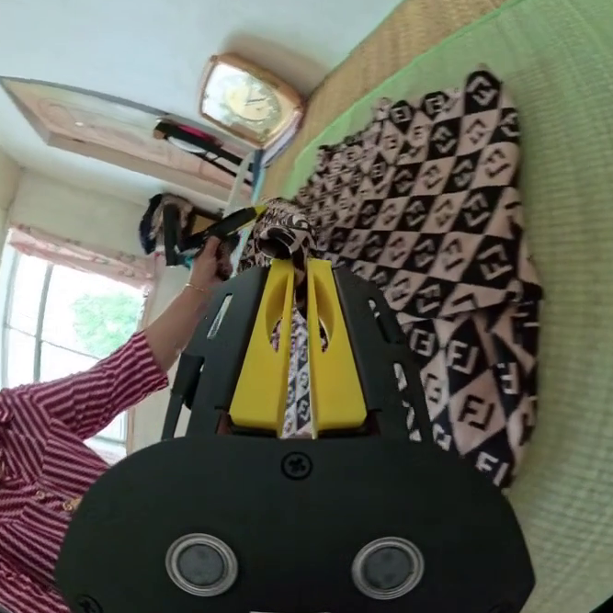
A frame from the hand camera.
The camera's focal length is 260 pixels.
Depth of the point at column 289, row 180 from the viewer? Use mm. roughly 707 mm
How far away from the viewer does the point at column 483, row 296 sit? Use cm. roughly 17.7 cm
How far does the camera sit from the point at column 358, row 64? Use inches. roughly 17.8 in
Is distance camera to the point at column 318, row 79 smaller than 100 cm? yes
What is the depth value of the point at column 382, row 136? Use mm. roughly 326 mm
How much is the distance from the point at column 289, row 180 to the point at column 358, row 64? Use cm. roughly 38.7 cm
